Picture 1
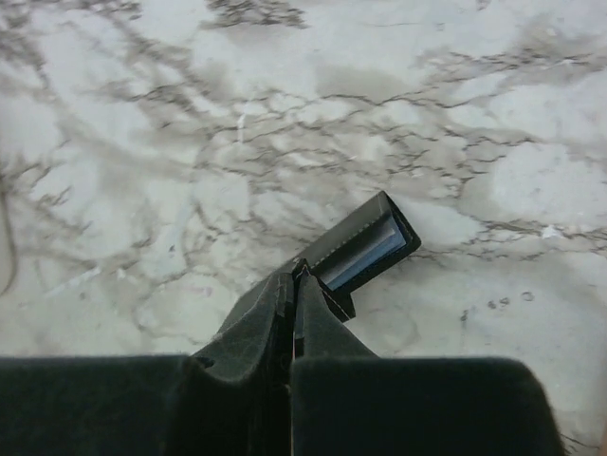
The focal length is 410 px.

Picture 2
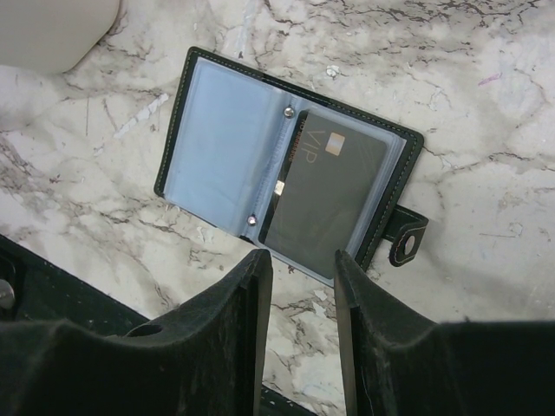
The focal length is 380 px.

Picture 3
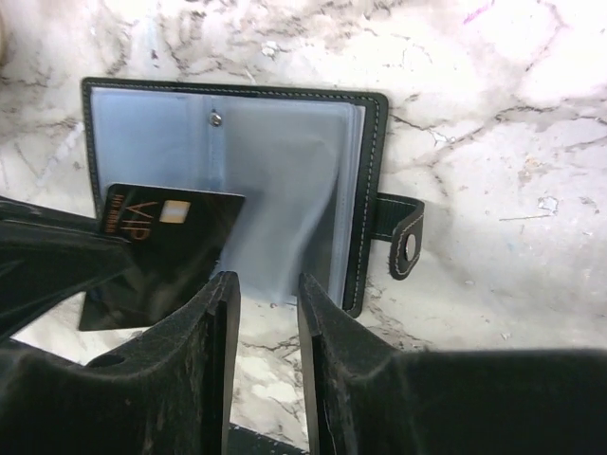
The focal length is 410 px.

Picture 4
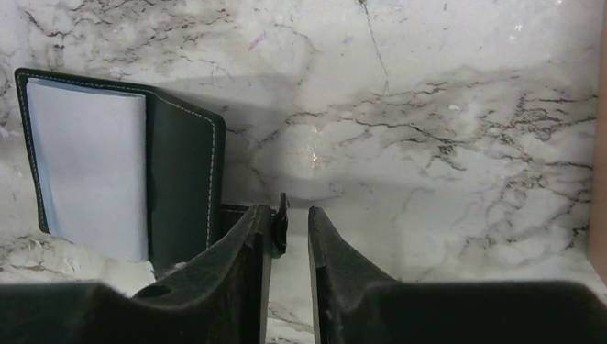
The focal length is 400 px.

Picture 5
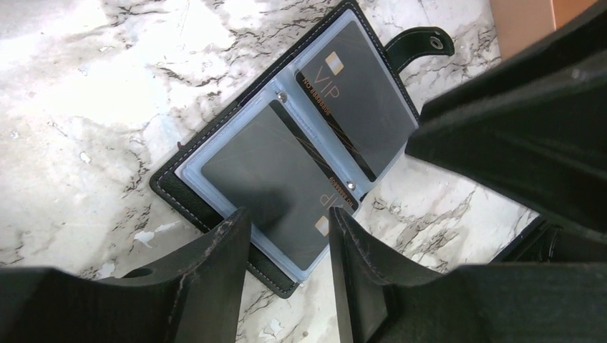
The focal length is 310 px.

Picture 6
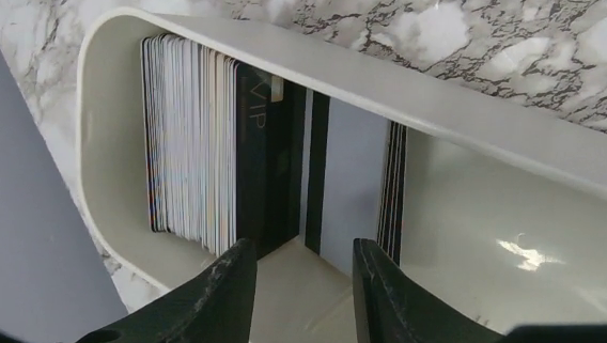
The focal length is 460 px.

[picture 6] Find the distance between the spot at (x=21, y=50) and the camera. Approximately 13.5 inches
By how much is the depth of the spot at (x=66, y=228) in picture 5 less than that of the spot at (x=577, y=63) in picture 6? 1.1 inches
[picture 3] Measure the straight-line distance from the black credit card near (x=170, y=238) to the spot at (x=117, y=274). Approximately 1.0 inches
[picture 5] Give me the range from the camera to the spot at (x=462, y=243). Approximately 10.9 inches
